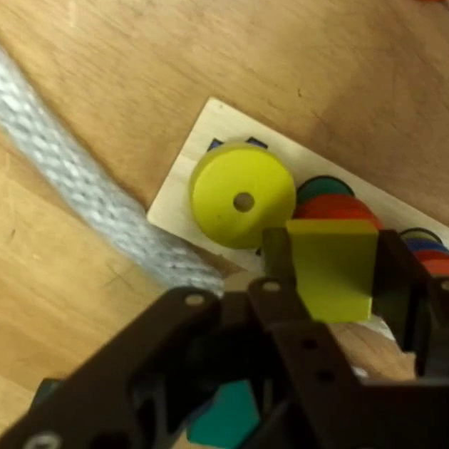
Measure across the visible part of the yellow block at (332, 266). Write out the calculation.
True size ≈ 3.4 cm
Edge pixels: (332, 219), (332, 322)
Size in pixels = 322 - 219 = 103 px
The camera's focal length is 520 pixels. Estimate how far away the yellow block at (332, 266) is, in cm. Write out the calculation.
Depth = focal length · true size / size in pixels = 520 · 3.4 / 103 = 17.2 cm
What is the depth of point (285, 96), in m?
0.199
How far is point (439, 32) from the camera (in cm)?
19.8
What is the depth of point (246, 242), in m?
0.182
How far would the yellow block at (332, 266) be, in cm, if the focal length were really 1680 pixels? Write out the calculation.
Depth = focal length · true size / size in pixels = 1680 · 3.4 / 103 = 55.5 cm
